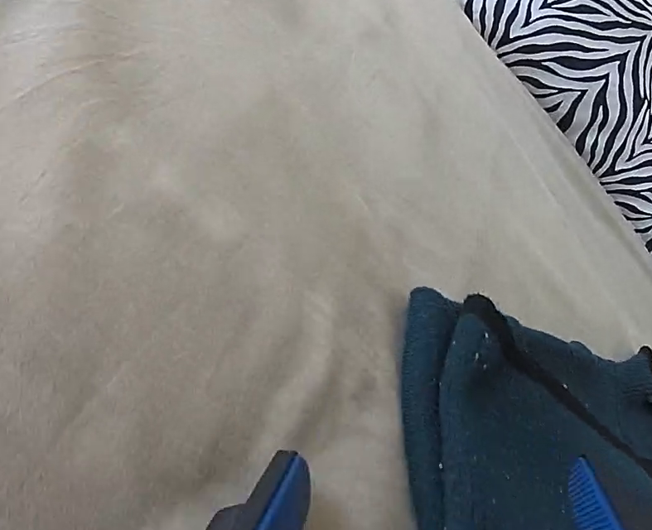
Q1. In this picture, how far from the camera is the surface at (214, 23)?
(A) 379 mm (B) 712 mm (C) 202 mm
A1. (C)

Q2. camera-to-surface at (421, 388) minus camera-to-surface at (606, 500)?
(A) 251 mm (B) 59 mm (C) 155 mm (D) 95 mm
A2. (D)

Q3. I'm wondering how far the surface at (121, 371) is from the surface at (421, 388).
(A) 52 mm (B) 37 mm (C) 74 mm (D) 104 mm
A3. (D)

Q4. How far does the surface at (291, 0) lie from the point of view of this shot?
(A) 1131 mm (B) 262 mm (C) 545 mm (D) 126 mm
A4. (B)

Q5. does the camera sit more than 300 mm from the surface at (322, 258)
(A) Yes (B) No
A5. (B)

